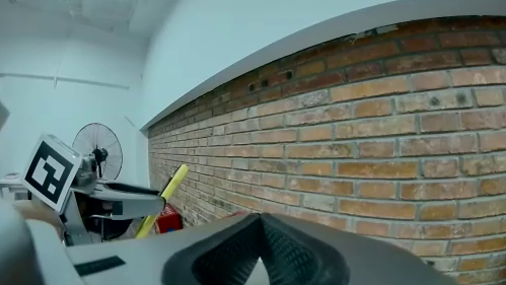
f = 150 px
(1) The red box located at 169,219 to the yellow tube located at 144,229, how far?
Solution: 1225 millimetres
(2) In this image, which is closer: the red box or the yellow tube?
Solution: The yellow tube
